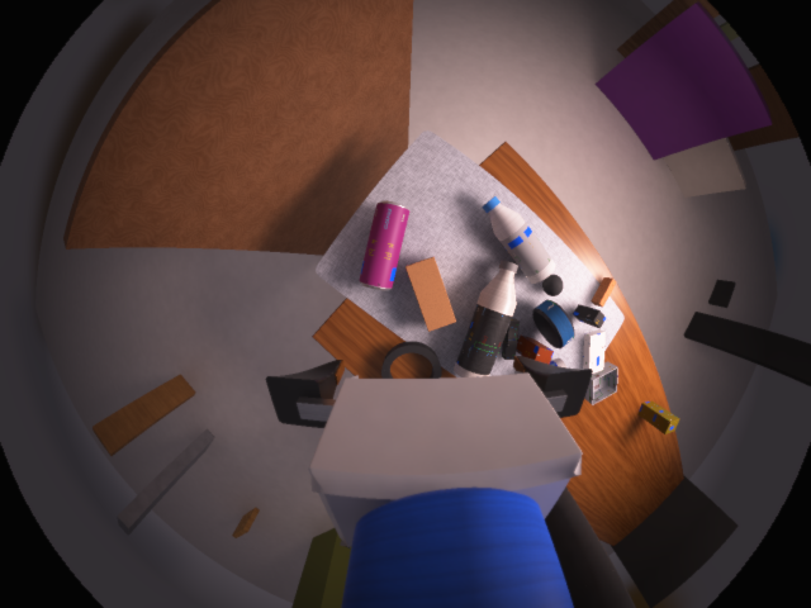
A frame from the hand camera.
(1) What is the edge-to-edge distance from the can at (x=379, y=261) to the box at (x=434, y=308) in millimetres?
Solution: 13 mm.
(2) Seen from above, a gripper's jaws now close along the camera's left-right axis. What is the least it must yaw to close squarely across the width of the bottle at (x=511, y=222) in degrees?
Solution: 40°.
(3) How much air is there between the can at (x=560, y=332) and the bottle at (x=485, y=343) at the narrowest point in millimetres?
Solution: 40 mm.
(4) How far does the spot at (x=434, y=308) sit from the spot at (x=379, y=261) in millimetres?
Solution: 109 mm.
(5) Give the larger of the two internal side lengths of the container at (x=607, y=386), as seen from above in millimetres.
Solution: 72 mm.
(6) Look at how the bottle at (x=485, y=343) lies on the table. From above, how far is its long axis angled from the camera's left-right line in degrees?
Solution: 73°.
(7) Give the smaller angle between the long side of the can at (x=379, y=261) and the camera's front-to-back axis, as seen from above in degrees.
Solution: 14°.
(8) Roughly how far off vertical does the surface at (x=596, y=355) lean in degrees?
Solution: 88°.
